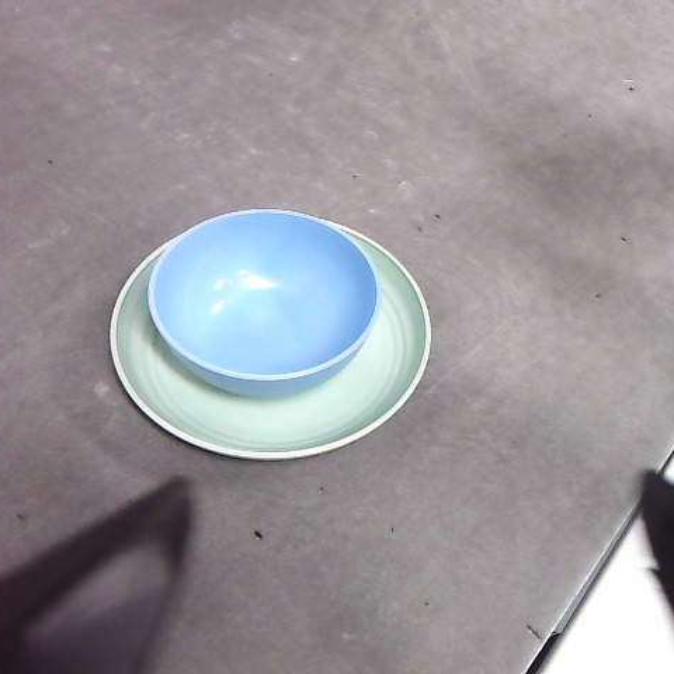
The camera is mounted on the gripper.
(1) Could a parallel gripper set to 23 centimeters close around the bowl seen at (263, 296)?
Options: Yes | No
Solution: Yes
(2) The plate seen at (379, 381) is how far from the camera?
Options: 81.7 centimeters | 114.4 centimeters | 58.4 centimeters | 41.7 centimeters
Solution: 41.7 centimeters
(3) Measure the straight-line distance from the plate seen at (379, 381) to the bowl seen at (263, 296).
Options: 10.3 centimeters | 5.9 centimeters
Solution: 10.3 centimeters
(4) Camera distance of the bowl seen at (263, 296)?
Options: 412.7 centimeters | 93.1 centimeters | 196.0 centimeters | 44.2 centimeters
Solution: 44.2 centimeters
